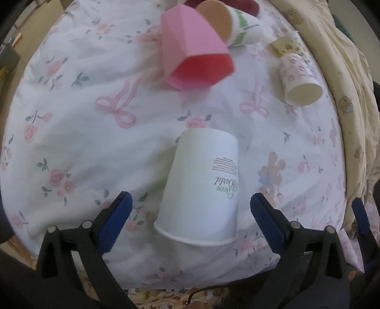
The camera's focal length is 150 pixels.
Set the gripper width for the white paper cup near 202,188: how wide is it (inches)? A rough figure will do. Answer: 2 inches
How far is it from the white paper cup near 202,188 over to the floral bedsheet near 71,133 (inches)? A rough figure will do. Answer: 5 inches
